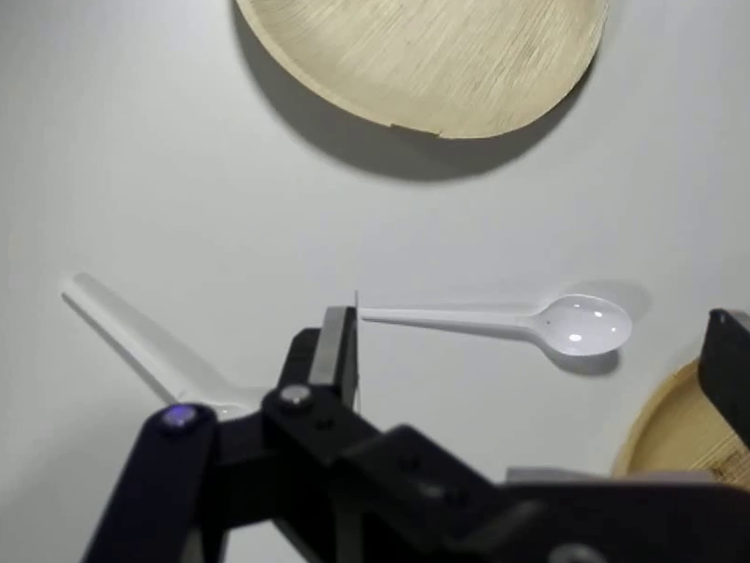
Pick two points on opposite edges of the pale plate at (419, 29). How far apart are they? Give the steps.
Physical size ≈ 22.8 cm
Edge pixels: (250, 28), (603, 28)
Size in the image = 603 - 250 = 353 px
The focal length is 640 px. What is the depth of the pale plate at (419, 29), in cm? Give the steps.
Depth = focal length * physical size / size in the image = 640 * 22.8 / 353 = 41.3 cm
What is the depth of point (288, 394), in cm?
11.2
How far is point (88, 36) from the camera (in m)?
0.40
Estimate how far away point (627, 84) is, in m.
0.44
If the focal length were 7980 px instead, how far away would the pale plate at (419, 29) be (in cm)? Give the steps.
Depth = focal length * physical size / size in the image = 7980 * 22.8 / 353 = 515.4 cm
